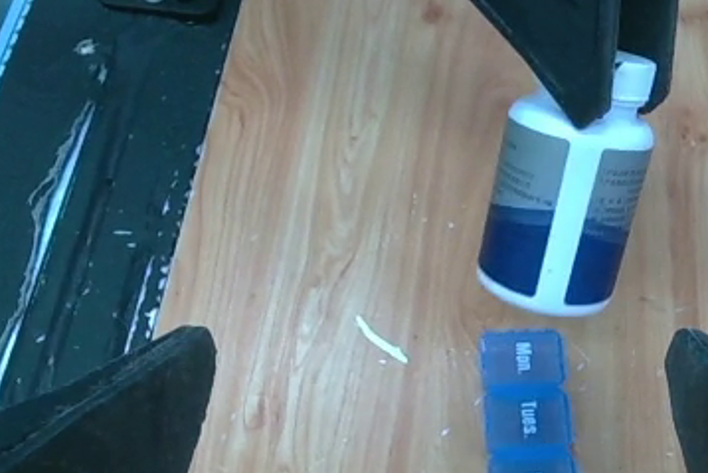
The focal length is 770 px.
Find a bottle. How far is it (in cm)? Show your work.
Pixel: (566, 183)
Endpoints: (499, 166), (637, 194)
Size in pixels = √((637 - 499)² + (194 - 166)²) = 141 px
True size ≈ 4.6 cm
Depth = focal length × true size / size in pixels = 770 × 4.6 / 141 = 25.1 cm
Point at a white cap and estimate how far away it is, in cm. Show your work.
Pixel: (631, 74)
Endpoints: (630, 105), (637, 56)
Size in pixels = √((637 - 630)² + (105 - 56)²) = 49 px
True size ≈ 1.6 cm
Depth = focal length × true size / size in pixels = 770 × 1.6 / 49 = 25.1 cm
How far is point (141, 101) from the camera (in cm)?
42.4
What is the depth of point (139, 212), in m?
0.398
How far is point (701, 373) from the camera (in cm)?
13.0
